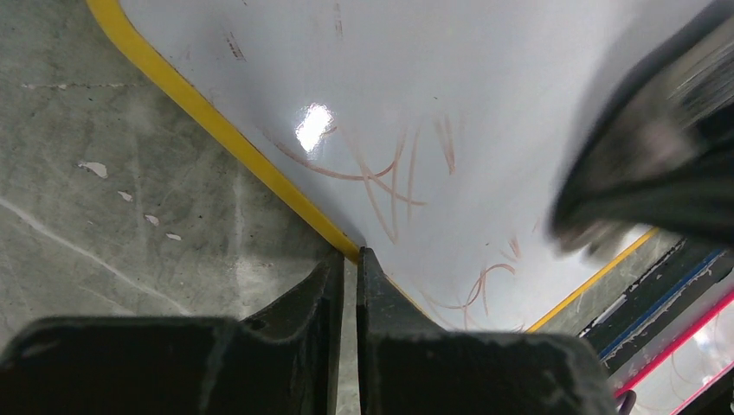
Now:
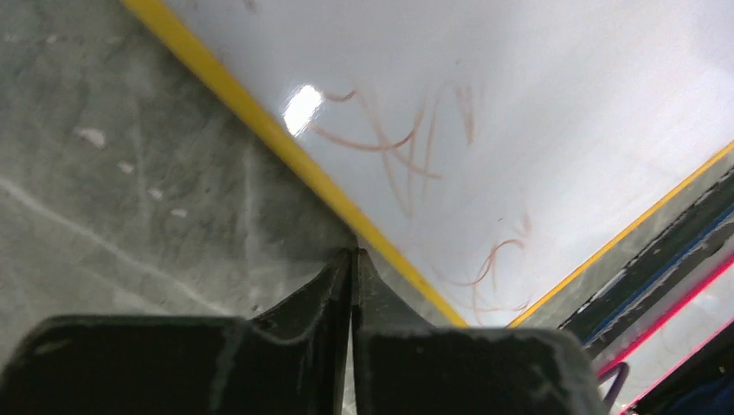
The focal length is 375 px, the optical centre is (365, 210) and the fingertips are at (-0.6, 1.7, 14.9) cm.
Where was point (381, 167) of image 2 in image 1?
[365, 195]
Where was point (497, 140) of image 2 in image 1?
[479, 169]
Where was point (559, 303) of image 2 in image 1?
[557, 328]
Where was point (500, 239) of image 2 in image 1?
[489, 264]
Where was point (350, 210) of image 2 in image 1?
[337, 235]
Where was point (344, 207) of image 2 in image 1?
[331, 231]
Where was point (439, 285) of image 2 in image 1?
[428, 308]
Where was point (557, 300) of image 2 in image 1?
[555, 324]
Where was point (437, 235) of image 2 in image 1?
[424, 261]
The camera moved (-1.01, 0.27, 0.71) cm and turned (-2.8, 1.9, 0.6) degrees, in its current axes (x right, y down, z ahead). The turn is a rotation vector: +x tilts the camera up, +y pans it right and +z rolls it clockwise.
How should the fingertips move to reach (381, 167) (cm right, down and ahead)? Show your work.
Match in image 1: (365, 195)
Lens distortion: small
Without the rotation = (365, 195) rotated by (2.8, -1.9, -0.6) degrees = (352, 177)
Parallax in x = 352 - 381 = -29 px
Pixels from centre = 352 - 365 = -13 px
Depth = (focal length × move right - pixels from centre × move ahead) / parallax = (375 × (-1.01) - (-13) × 0.71) / (-29) = (-378.75 - (-9.23)) / (-29) = -369.52 / (-29) = 12.7 cm
Right of the camera = (x - centre x) × depth / focal length = (381 - 365) × 12.7 / 375 = 0.5 cm
Down from the camera = (y - centre y) × depth / focal length = (167 - 210) × 12.7 / 375 = -1.5 cm
Offset = (right, down, depth) - fingertips = (0.5, -1.5, 12.7) - (-0.6, 1.7, 14.9) = (1.1, -3.2, -2.2) cm
Between the fingers? no
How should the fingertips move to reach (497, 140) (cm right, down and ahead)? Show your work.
Match in image 1: (479, 169)
Lens distortion: small
Without the rotation = (479, 169) rotated by (2.8, -1.9, -0.6) degrees = (466, 150)
Parallax in x = 466 - 497 = -31 px
Pixels from centre = 466 - 365 = 101 px
Depth = (focal length × move right - pixels from centre × move ahead) / parallax = (375 × (-1.01) - 101 × 0.71) / (-31) = (-378.75 - 71.71) / (-31) = -450.46 / (-31) = 14.5 cm
Right of the camera = (x - centre x) × depth / focal length = (497 - 365) × 14.5 / 375 = 5.1 cm
Down from the camera = (y - centre y) × depth / focal length = (140 - 210) × 14.5 / 375 = -2.7 cm
Offset = (right, down, depth) - fingertips = (5.1, -2.7, 14.5) - (-0.6, 1.7, 14.9) = (5.7, -4.4, -0.4) cm
Between the fingers? no
